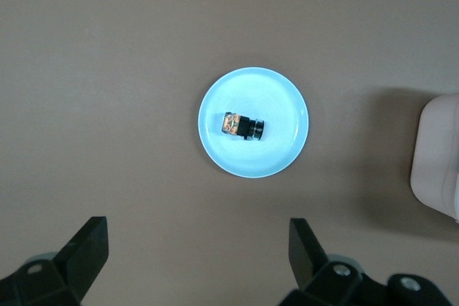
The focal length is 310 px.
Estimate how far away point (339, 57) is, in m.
0.544
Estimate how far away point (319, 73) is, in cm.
54.2
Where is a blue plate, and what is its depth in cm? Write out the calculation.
Location: (255, 92)
Edges: (253, 67), (253, 178)
Apparent span = 178 - 67 = 111 px
Actual span ≈ 18.7 cm
Distance = focal length * actual span / apparent span = 310 * 18.7 / 111 = 52.2 cm
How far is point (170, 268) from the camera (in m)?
0.527
